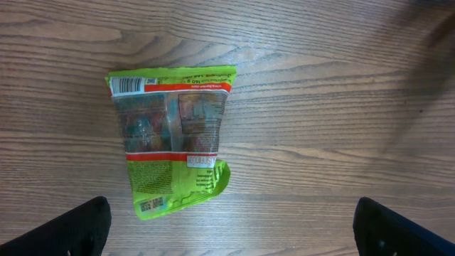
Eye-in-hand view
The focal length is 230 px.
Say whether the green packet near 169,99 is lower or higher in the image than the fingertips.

Higher

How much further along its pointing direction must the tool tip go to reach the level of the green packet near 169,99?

6.4 inches

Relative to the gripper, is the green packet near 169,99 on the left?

Yes

